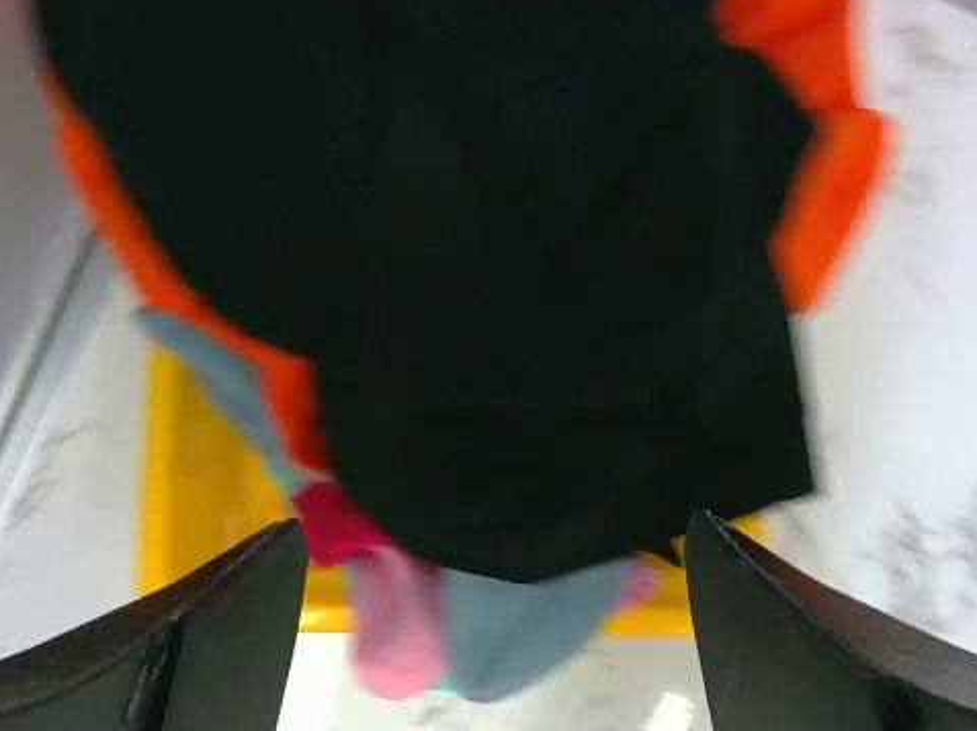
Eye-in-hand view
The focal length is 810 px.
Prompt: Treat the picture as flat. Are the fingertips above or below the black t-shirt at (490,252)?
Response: below

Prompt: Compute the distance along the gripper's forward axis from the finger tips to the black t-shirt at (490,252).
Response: roughly 9.0 cm

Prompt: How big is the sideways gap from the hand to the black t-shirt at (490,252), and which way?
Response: left 0.1 cm

